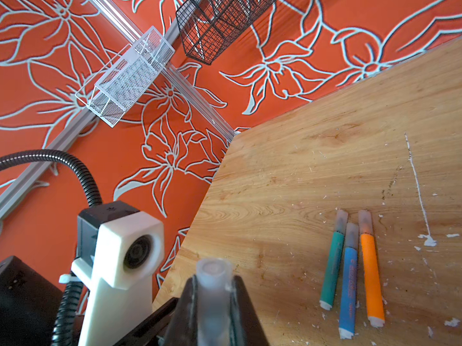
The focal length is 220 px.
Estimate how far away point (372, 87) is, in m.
0.466
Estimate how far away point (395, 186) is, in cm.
31.2
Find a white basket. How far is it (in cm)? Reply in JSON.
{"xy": [126, 76], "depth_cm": 55.0}
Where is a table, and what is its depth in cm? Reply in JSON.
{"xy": [348, 127], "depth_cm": 44.9}
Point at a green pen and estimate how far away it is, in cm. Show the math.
Position in the image: (332, 261)
Edge pixels: (325, 309), (343, 210)
Span in pixels = sqrt((343 - 325)**2 + (309 - 210)**2) = 101 px
Real span ~ 13.4 cm
Distance = focal length * real span / span in pixels = 220 * 13.4 / 101 = 29.2 cm
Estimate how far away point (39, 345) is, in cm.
15.4
